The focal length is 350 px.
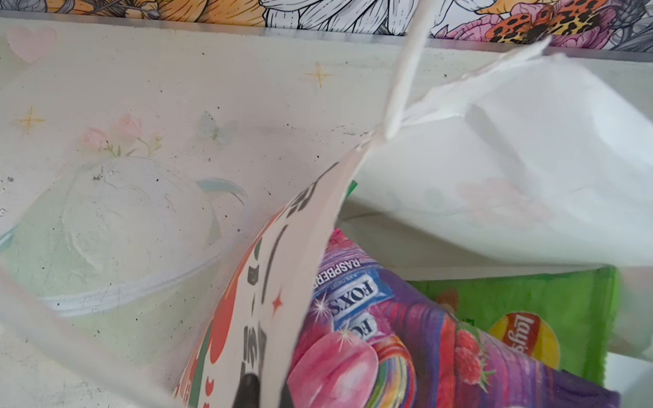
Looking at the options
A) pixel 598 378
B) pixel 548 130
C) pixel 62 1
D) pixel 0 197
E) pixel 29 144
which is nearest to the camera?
pixel 548 130

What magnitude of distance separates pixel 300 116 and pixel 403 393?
330mm

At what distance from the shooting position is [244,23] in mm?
443

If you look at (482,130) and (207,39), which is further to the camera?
(207,39)

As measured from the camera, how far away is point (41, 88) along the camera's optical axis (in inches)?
12.89

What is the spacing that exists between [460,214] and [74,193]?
0.339 metres

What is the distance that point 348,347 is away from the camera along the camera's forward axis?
0.428ft

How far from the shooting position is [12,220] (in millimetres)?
286

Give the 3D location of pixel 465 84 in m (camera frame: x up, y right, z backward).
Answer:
(0.031, 0.037, -0.104)

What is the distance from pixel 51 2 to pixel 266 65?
0.267 m

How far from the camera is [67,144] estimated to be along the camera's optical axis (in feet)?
1.051

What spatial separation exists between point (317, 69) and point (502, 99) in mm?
358

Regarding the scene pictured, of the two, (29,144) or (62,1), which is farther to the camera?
(62,1)

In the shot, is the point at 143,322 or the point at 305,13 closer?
the point at 143,322

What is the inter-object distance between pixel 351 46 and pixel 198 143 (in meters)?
0.237

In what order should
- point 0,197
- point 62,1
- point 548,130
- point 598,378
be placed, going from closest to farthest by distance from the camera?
point 548,130 → point 598,378 → point 0,197 → point 62,1

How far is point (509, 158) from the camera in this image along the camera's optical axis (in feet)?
0.445

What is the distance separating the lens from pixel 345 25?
1.576 ft

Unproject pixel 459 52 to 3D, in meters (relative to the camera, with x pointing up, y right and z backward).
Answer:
(0.197, 0.176, -0.518)

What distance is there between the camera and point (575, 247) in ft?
0.572

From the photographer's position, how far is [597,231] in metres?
0.160

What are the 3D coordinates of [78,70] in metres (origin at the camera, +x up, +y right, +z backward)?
(0.140, -0.277, -0.346)

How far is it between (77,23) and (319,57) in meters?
0.292
